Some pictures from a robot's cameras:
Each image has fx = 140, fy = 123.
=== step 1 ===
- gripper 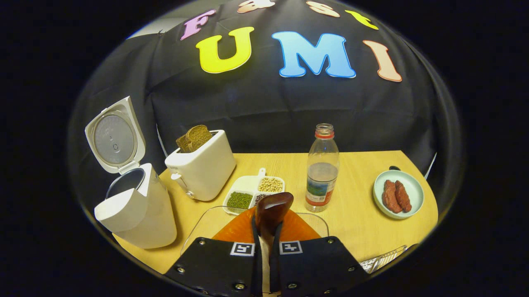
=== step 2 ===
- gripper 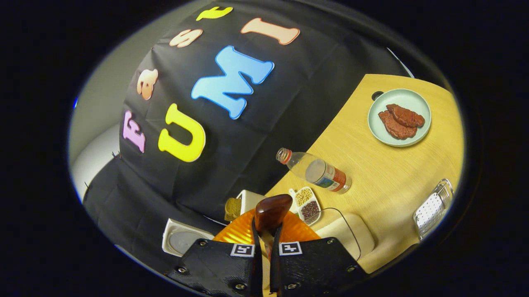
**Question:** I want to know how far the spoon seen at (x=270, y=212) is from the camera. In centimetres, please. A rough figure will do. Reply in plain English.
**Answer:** The camera is 8cm from the spoon seen at (x=270, y=212).

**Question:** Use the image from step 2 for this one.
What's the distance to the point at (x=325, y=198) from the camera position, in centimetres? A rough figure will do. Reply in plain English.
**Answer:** Depth: 35cm.

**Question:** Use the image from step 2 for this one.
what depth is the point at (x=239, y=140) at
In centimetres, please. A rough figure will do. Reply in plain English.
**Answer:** I'd estimate 63cm.

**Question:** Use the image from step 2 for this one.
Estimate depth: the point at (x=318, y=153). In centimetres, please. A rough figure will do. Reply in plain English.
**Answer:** Close to 51cm.

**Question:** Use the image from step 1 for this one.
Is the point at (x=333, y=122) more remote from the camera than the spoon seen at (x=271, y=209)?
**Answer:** Yes.

